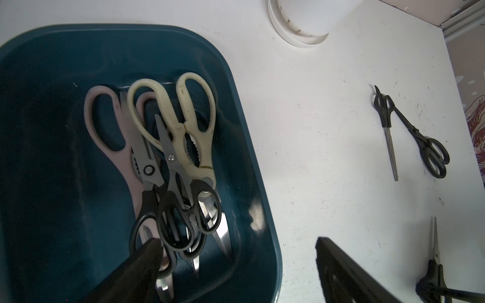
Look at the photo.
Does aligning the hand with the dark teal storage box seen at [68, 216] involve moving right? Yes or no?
no
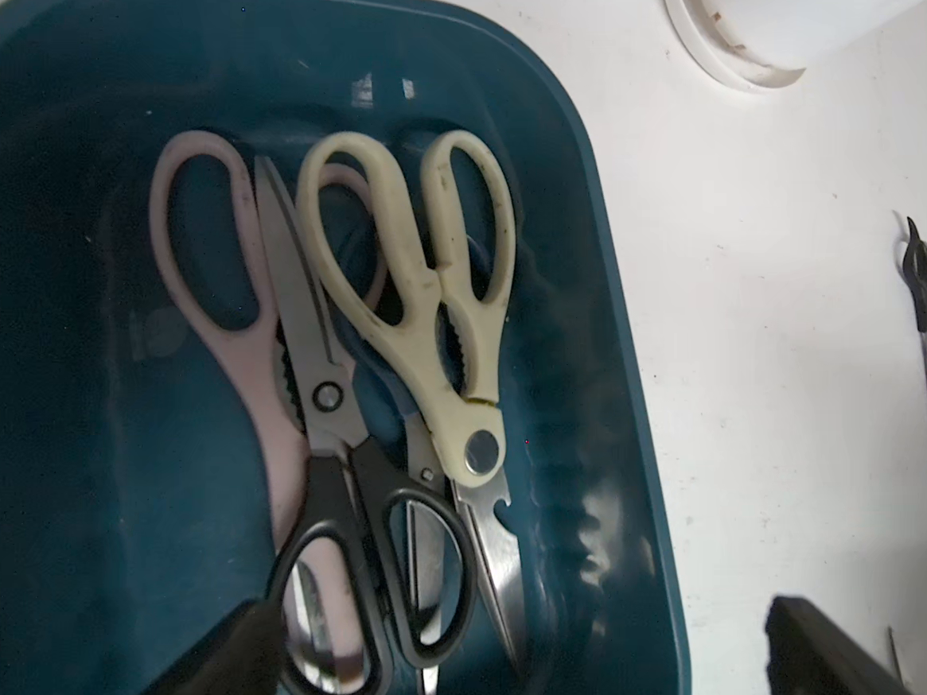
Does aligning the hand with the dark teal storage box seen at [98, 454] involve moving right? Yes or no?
no
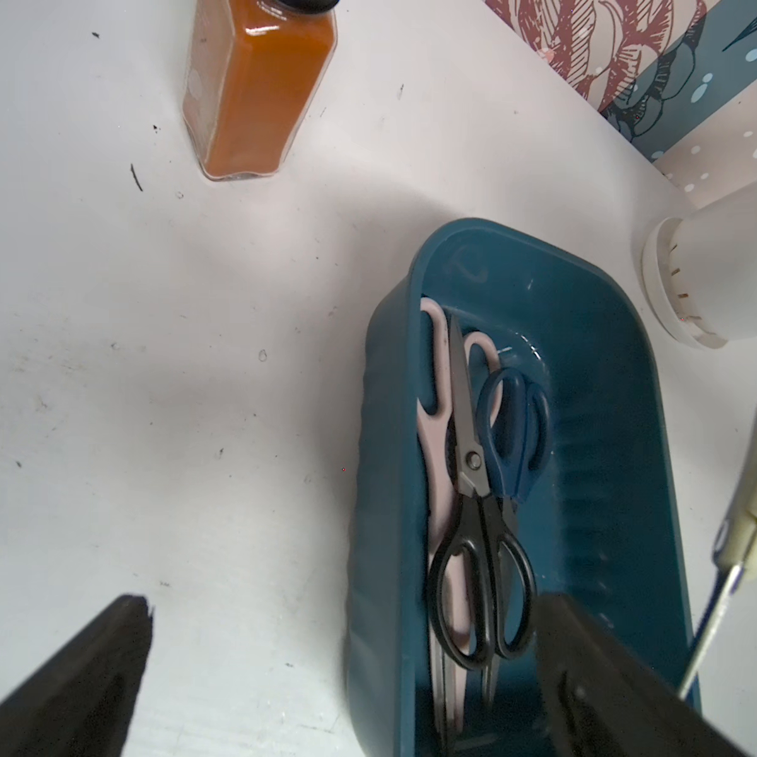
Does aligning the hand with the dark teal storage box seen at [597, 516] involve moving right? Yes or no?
yes
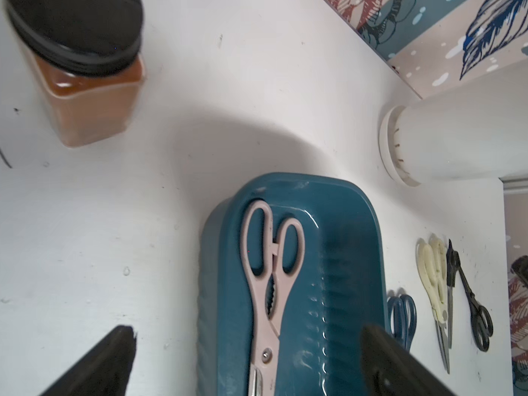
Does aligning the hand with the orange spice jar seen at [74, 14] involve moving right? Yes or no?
no
